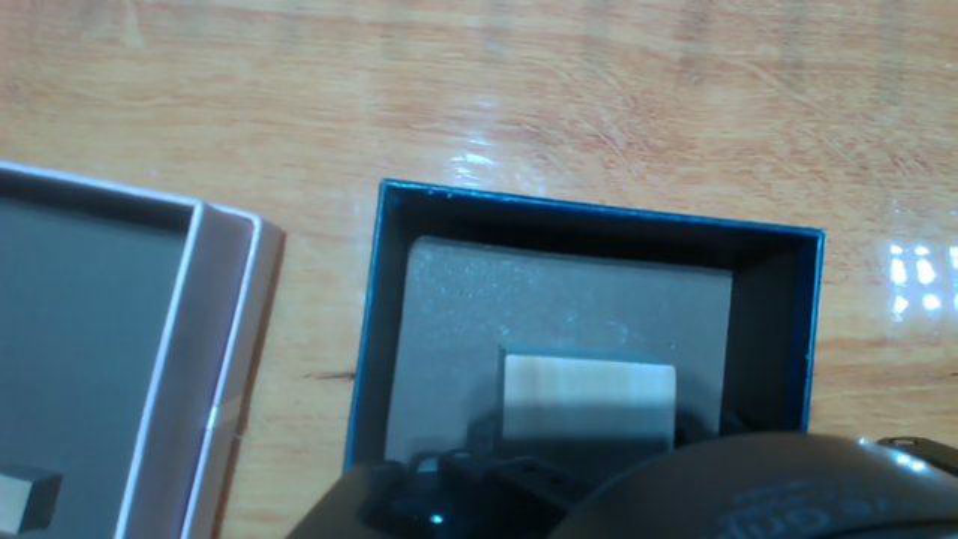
(1) Compared with the pale wooden block at pixel (574, 399), does the small pale cube at pixel (27, 484) have more room between it and the photo's bottom edge?
A) no B) yes
Solution: A)
(2) The arm sets a ruler down so it separates the small pale cube at pixel (27, 484) from the pale wooden block at pixel (574, 399). Which side of the ruler is the pale wooden block at pixel (574, 399) on in the image, left or right?
A) right B) left
Solution: A)
(3) Moving the center of a region of interest from the pale wooden block at pixel (574, 399) over to the small pale cube at pixel (27, 484), is the horizontal move to the right or left?
A) left B) right
Solution: A)
(4) If the photo were read like a map with north at the top, which of the small pale cube at pixel (27, 484) or the pale wooden block at pixel (574, 399) would be further south?
A) the small pale cube B) the pale wooden block
Solution: A)
